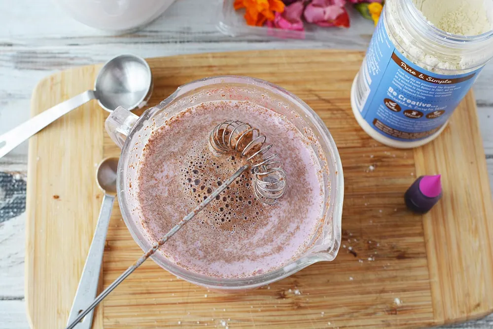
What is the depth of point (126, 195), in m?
0.530
